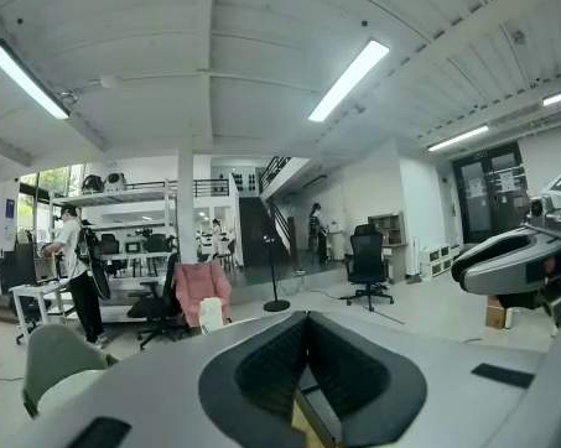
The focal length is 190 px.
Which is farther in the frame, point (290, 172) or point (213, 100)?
point (290, 172)

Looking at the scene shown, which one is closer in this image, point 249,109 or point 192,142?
point 249,109

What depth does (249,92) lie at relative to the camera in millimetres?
2028

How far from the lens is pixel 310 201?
5896mm

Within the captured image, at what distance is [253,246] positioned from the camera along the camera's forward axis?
539.0cm

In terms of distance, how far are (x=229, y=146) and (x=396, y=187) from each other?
10.506 feet

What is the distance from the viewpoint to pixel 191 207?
2833mm

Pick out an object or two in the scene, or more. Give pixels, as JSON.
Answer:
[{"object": "box", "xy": [320, 444]}]

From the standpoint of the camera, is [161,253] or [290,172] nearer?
[161,253]

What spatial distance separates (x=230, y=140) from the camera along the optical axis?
10.153 feet

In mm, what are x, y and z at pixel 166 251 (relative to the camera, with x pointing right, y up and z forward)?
(-1378, -337, 2123)

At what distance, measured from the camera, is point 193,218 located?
9.470 feet

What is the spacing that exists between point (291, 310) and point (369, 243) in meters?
1.556

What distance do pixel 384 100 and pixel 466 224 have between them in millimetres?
4332

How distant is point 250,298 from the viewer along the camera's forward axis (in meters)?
3.119

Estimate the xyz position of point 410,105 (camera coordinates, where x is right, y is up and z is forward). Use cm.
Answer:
(192.0, 180.9, 213.1)

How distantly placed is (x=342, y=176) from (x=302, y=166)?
1164 mm

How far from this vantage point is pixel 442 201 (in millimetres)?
3503
